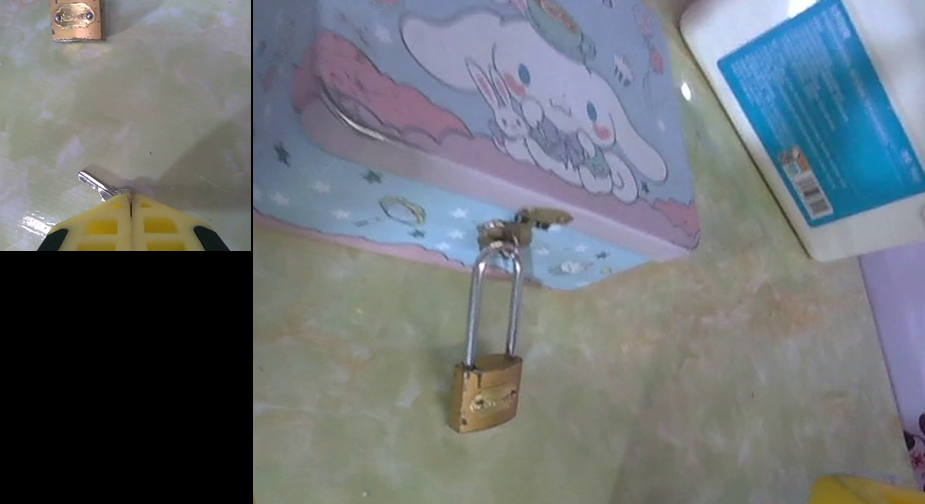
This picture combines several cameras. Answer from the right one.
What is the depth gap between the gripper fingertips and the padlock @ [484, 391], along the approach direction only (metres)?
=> ~0.100 m
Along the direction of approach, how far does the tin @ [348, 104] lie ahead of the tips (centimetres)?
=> ~7.3 cm
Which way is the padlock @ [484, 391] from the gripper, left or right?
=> left
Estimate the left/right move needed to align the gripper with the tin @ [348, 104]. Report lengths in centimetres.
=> left: 4.5 cm
